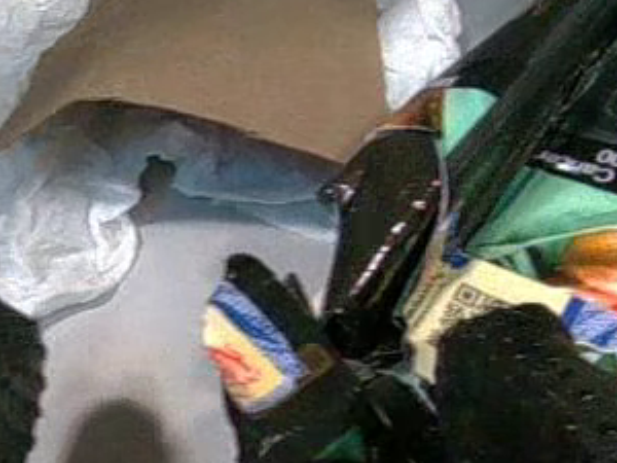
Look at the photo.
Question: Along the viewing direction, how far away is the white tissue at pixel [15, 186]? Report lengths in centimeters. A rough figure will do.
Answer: 15

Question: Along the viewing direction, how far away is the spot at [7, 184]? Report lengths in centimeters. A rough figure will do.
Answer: 14

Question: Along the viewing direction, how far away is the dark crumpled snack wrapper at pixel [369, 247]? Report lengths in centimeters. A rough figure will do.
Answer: 12

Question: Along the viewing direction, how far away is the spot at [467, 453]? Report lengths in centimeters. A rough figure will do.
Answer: 9

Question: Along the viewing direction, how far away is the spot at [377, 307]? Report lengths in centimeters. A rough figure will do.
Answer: 12

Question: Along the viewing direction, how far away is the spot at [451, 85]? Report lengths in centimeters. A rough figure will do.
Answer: 14

